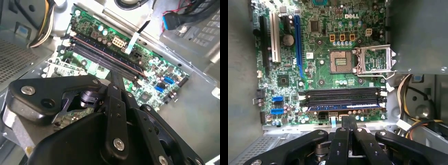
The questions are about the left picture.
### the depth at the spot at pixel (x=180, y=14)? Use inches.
The estimated depth of the spot at pixel (x=180, y=14) from the camera is 6.9 in.

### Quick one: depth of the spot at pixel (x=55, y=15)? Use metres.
The spot at pixel (x=55, y=15) lies at roughly 0.227 m from the camera.

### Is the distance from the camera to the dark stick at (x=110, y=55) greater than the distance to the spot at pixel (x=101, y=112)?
yes

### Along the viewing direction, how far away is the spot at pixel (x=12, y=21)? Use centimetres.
The depth of the spot at pixel (x=12, y=21) is 23.3 cm.

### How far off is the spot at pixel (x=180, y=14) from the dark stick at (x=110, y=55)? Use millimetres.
distance from the dark stick at (x=110, y=55) to the spot at pixel (x=180, y=14) is roughly 112 mm

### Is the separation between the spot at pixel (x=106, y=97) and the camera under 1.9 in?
no

